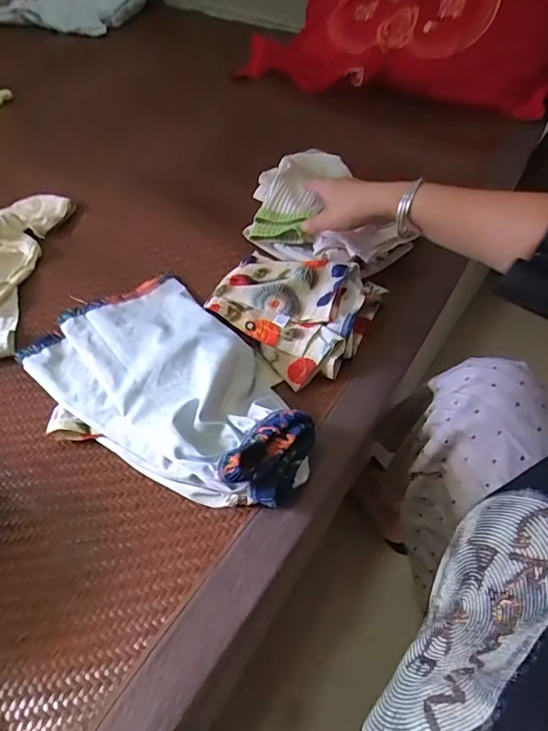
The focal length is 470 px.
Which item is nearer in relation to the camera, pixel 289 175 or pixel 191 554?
pixel 191 554

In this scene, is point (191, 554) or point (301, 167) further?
point (301, 167)

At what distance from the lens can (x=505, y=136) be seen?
2.887 feet

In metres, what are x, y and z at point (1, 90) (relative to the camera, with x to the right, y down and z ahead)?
(-0.606, -0.612, 1.040)

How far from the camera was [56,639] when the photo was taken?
366 millimetres

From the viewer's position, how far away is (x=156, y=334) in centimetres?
54.4

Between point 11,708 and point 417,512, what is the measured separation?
39.5 centimetres

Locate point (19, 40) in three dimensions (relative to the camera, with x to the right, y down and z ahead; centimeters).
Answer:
(-63.7, -81.3, 117.1)

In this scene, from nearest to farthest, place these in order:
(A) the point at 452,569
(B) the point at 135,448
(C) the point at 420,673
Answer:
(C) the point at 420,673
(A) the point at 452,569
(B) the point at 135,448

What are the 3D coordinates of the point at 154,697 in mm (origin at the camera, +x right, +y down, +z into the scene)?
(-85, 235, 331)

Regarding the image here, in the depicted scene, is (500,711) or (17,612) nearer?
(500,711)

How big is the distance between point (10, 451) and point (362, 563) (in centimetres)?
65.3

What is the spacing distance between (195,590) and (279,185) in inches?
20.65

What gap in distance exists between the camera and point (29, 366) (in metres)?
0.530

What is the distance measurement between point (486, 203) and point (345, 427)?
0.834 ft

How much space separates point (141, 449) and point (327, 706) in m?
0.660

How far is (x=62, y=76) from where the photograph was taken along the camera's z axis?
40.30 inches

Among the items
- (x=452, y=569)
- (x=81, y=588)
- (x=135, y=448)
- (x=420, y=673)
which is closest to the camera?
(x=420, y=673)

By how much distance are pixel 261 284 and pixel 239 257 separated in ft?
0.346

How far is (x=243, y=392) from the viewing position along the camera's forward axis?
0.487 metres

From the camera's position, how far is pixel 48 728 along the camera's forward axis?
12.78 inches

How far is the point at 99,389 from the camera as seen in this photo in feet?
1.652

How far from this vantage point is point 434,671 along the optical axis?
0.246 meters
